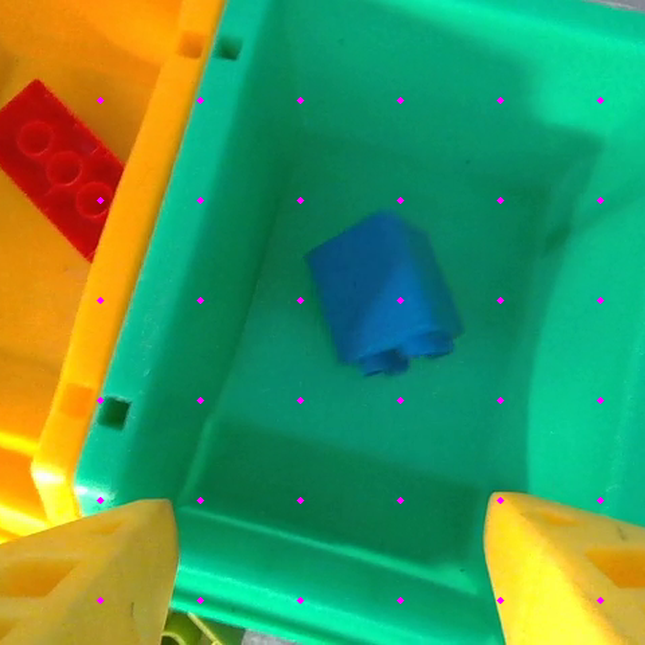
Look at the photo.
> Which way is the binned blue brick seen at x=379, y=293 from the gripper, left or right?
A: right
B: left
A
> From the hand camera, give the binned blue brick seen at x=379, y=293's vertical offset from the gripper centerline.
0.8 centimeters up
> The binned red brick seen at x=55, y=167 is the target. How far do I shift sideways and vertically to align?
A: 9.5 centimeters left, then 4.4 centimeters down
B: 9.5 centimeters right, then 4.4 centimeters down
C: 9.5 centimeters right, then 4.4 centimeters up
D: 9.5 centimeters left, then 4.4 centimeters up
D
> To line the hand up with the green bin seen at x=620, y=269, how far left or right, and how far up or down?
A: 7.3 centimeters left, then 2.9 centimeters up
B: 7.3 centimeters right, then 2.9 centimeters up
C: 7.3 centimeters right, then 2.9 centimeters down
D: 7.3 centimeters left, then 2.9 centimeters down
B
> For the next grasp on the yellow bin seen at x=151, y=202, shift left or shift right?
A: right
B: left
B
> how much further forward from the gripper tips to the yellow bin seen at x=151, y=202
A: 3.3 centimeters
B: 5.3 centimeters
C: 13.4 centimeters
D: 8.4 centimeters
B
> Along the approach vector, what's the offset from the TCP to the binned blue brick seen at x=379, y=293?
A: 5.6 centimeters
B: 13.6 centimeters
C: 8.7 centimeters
C
